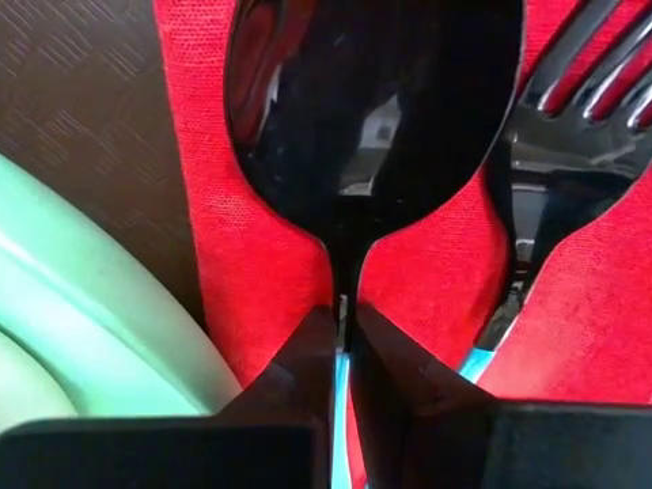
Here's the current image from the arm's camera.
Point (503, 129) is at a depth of 9.4cm.
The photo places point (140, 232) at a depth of 10.8cm.
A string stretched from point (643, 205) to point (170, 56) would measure 10.4cm.
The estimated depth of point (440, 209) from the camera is 10.7cm.
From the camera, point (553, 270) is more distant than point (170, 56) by 3.2cm.
